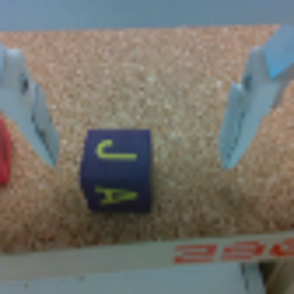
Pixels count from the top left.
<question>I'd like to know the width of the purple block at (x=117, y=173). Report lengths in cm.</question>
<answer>3.2 cm</answer>
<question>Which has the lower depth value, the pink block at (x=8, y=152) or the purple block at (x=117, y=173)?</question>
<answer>the purple block</answer>
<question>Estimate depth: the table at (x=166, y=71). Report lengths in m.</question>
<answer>0.277 m</answer>
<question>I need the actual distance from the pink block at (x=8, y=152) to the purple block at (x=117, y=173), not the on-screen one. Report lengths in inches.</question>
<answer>3.3 in</answer>
